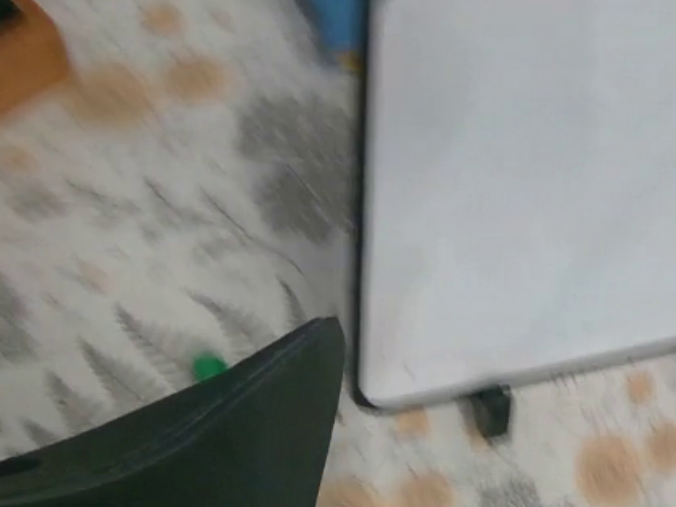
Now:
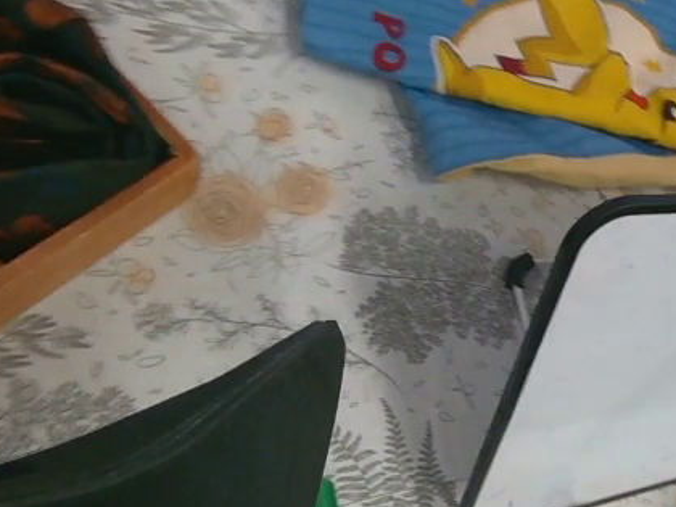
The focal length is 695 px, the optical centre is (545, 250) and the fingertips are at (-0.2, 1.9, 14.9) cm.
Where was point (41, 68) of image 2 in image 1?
out of view
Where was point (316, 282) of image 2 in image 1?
[209, 167]
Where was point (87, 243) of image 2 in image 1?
out of view
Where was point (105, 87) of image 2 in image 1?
out of view
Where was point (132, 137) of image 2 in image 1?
out of view
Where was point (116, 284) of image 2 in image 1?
out of view
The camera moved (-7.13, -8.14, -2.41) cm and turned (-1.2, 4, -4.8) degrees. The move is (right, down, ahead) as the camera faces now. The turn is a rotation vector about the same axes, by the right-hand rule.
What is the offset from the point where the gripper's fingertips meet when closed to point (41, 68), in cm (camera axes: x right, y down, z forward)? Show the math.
Same point in image 1: out of view, so can't triangulate
Depth ≈ 27.1 cm
Right of the camera ≈ -20.0 cm
Down from the camera ≈ -7.2 cm
Offset = (right, down, depth) − fingertips = (-20.0, -7.2, 27.1) − (-0.2, 1.9, 14.9) = (-19.8, -9.1, 12.2) cm
Would closing now pinch that exact spot? no
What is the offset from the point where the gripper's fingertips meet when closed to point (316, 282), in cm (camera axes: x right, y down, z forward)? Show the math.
Same point in image 1: (209, 167)
Lens distortion: small
With the camera's turn undone = (209, 167) rotated by (1.2, -4, 4.8) degrees = (155, 118)
Disparity in y = 118 − 282 = -164 px
Pixels from centre = 118 − 250 = -132 px
Depth = (focal length × move down − pixels from centre × move ahead) ÷ disparity = (695 × (-8.14) − (-132) × (-2.41)) ÷ (-164) = (-5657.3 − 318.12) ÷ (-164) = -5975.42 ÷ (-164) = 36.4 cm
Right of the camera = (x − centre x) × depth ÷ focal length = (316 − 545) × 36.4 ÷ 695 = -12.0 cm
Down from the camera = (y − centre y) × depth ÷ focal length = (282 − 250) × 36.4 ÷ 695 = 1.7 cm
Offset = (right, down, depth) − fingertips = (-12.0, 1.7, 36.4) − (-0.2, 1.9, 14.9) = (-11.8, -0.2, 21.5) cm
Would closing now pinch that exact spot? no
